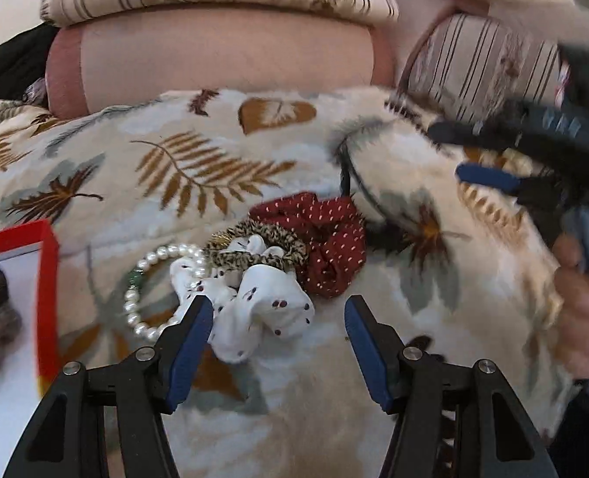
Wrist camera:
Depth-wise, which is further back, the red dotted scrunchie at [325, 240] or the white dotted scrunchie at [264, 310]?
The red dotted scrunchie.
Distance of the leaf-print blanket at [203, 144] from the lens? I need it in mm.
281 millimeters.
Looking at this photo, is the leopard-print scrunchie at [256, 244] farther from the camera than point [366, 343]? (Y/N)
Y.
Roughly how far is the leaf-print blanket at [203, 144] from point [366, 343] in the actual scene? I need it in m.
0.274 meters.
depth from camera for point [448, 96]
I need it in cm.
50.5 centimeters.
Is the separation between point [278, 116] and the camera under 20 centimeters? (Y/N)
N.
